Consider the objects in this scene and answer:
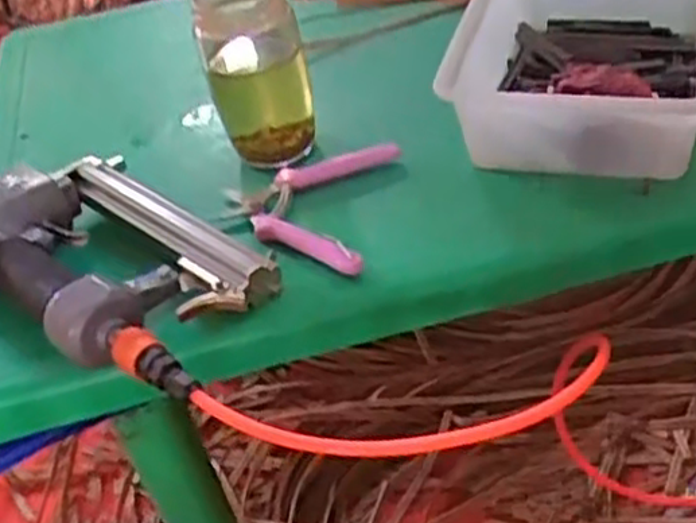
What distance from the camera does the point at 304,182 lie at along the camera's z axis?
0.719 m

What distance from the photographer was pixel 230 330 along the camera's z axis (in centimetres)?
61.7

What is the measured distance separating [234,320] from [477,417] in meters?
0.636

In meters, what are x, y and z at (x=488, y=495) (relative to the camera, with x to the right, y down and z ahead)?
(0.169, 0.282, 1.079)

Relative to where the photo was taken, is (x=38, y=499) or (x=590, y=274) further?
(x=38, y=499)

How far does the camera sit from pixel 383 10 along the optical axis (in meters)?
1.122

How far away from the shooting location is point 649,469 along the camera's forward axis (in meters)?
1.073

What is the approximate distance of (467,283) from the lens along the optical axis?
643mm

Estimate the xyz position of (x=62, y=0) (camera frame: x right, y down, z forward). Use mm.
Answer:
(-605, -555, 2009)

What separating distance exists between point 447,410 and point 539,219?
0.555 meters

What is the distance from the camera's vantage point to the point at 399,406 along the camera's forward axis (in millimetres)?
1175

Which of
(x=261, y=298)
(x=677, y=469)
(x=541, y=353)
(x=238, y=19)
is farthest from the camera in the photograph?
(x=541, y=353)

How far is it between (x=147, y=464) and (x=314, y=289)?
260 millimetres

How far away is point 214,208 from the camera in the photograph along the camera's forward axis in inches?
29.13

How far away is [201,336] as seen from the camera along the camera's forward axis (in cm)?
61.4

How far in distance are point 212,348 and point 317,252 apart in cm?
9.7

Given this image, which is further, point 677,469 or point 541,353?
point 541,353

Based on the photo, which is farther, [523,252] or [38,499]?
[38,499]

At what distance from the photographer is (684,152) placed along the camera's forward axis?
0.689m

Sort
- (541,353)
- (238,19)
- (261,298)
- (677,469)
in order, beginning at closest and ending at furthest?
(261,298) → (238,19) → (677,469) → (541,353)

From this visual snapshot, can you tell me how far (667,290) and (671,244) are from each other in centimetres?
61.1

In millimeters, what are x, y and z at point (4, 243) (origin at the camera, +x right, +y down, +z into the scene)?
(-233, -12, 642)

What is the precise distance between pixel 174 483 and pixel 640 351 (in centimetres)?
69.5
